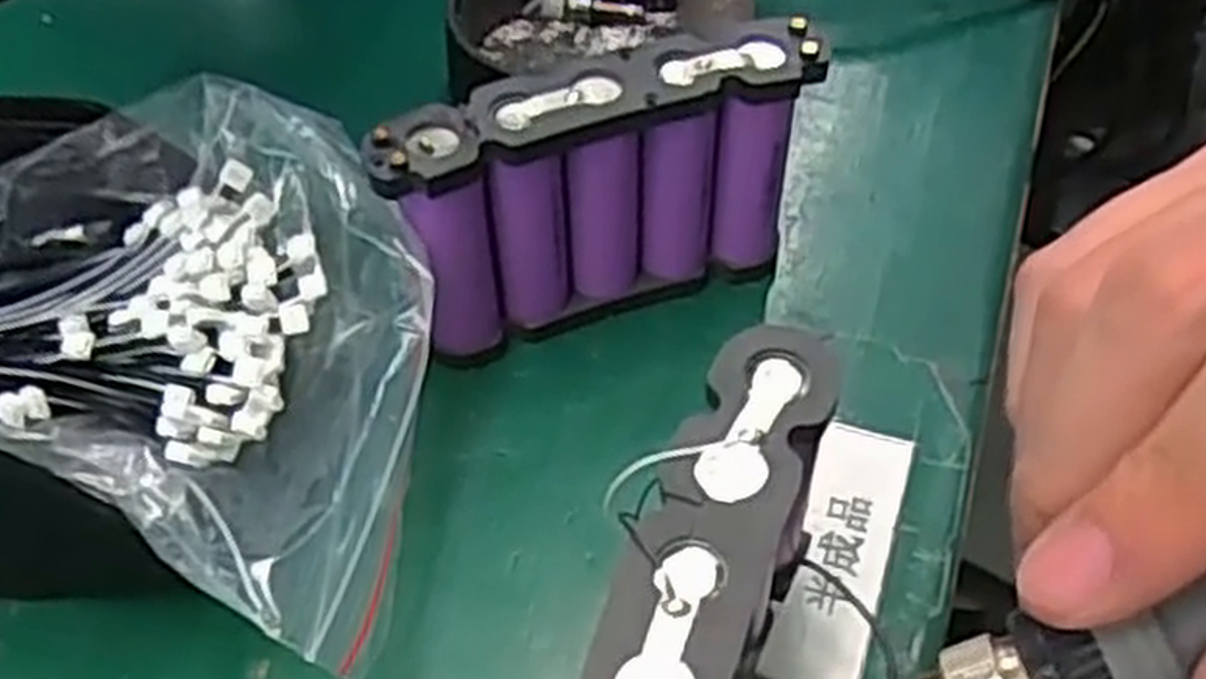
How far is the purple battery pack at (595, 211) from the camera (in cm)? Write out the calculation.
Endpoints: (382, 193), (829, 58)
Real size ~ 12.7 cm
Apparent size = sqrt((829 - 382)**2 + (193 - 58)**2) = 467 px
Focal length ~ 1250 px
Depth = focal length * real size / apparent size = 1250 * 12.7 / 467 = 34.0 cm
